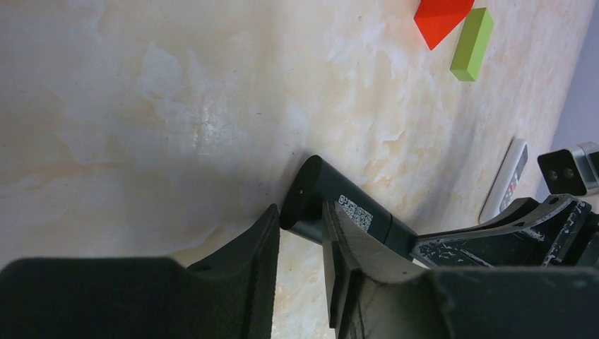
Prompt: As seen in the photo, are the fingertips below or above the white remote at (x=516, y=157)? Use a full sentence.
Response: The fingertips appear below the white remote at (x=516, y=157) in the photo.

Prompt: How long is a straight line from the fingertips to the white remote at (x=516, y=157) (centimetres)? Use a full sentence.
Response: From the fingertips, the distance to the white remote at (x=516, y=157) comes to 39.0 centimetres.

